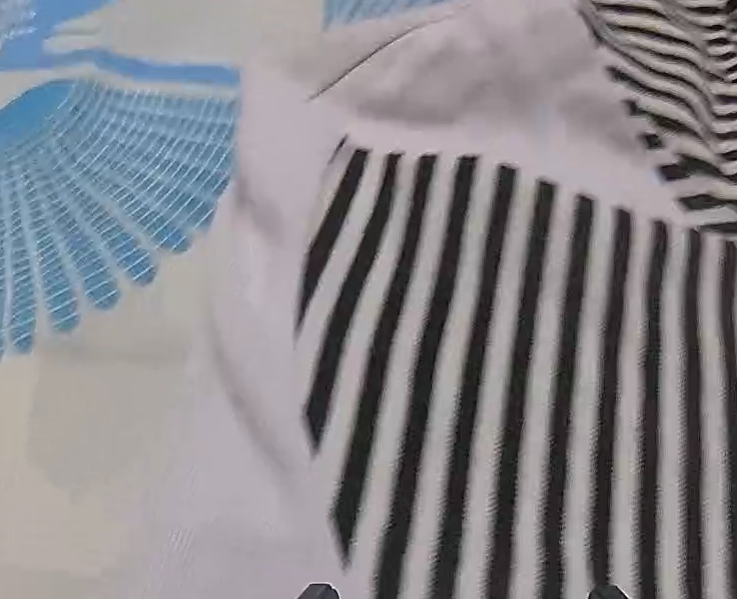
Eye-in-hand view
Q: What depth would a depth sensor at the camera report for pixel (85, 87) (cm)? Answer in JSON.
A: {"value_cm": 32.0}
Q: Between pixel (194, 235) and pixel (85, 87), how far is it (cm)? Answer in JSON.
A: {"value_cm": 11.0}
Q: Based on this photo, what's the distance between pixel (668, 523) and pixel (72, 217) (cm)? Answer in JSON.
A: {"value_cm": 24.6}
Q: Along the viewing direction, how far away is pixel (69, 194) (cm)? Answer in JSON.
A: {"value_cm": 28.6}
